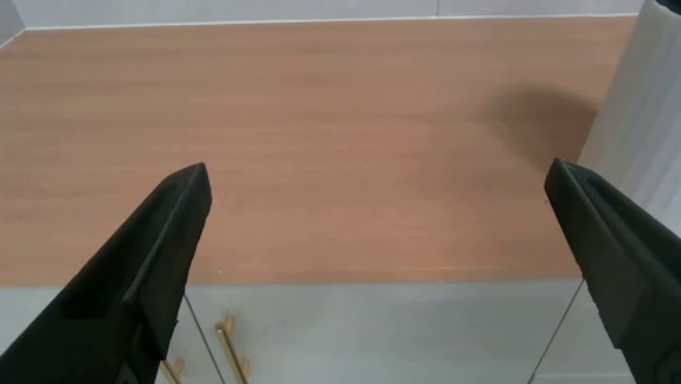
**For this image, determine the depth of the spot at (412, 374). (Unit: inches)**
22.2

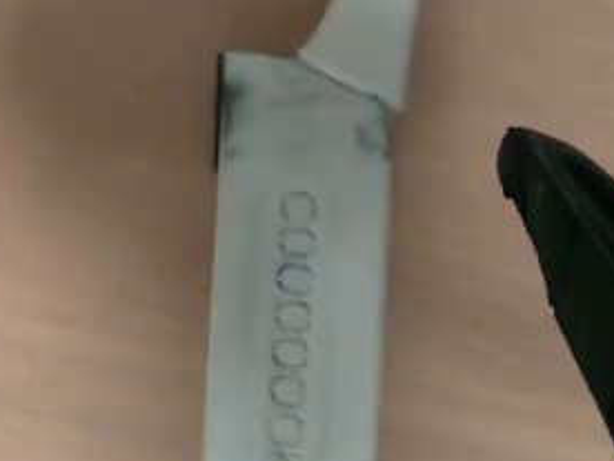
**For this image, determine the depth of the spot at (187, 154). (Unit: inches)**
7.7

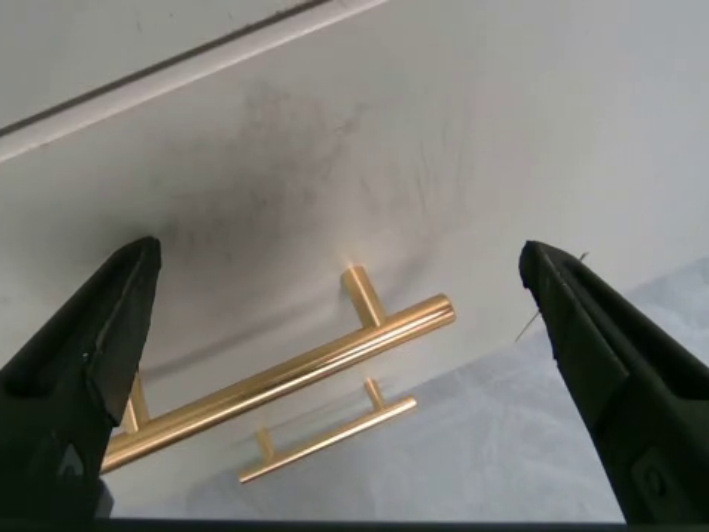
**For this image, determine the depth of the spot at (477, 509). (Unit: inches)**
21.5

